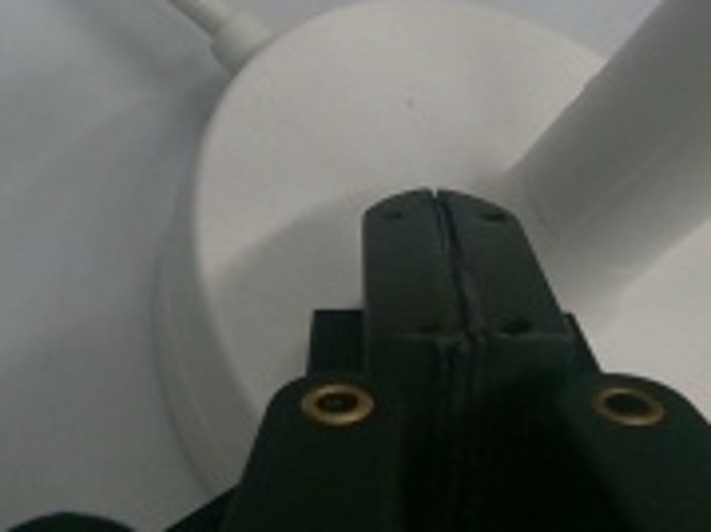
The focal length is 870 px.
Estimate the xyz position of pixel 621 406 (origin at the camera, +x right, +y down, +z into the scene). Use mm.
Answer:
(22, 12, 73)

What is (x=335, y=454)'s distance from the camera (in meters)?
0.07

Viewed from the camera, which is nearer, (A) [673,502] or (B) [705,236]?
(A) [673,502]

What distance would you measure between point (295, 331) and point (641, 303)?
0.06 meters

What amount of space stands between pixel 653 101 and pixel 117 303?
0.272ft

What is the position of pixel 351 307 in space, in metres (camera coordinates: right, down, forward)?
(-0.001, 0.005, 0.108)

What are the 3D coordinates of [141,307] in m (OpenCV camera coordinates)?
(-0.033, 0.006, 0.133)

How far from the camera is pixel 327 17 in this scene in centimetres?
13.6

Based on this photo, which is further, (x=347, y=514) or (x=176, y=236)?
(x=176, y=236)

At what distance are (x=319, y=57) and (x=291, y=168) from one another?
22 millimetres

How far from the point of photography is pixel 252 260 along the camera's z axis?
110mm

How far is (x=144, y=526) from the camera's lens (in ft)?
0.39

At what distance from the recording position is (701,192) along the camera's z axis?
0.10 meters

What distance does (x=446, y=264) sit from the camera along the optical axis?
8.7 centimetres

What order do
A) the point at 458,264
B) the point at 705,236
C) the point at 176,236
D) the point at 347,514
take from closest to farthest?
the point at 347,514 → the point at 458,264 → the point at 176,236 → the point at 705,236

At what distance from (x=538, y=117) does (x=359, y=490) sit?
9.4 centimetres

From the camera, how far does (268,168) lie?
0.12m

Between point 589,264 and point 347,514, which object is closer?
point 347,514

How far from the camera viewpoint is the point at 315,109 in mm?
126

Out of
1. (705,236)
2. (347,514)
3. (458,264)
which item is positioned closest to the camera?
(347,514)

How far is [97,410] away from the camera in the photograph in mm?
124

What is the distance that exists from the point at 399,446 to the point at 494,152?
7.6 cm

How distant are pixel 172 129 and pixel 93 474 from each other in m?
0.06
